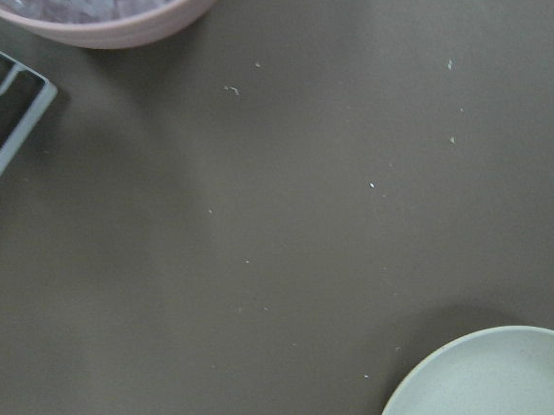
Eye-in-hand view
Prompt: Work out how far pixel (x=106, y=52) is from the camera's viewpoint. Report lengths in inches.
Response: 12.8 in

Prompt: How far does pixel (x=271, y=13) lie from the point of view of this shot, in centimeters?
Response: 33.7 cm

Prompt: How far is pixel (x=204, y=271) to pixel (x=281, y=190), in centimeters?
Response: 8.0 cm

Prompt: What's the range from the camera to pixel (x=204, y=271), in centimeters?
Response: 31.6 cm

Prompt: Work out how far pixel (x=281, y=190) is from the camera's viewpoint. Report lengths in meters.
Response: 0.325 m

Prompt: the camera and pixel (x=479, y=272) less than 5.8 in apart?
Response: nope

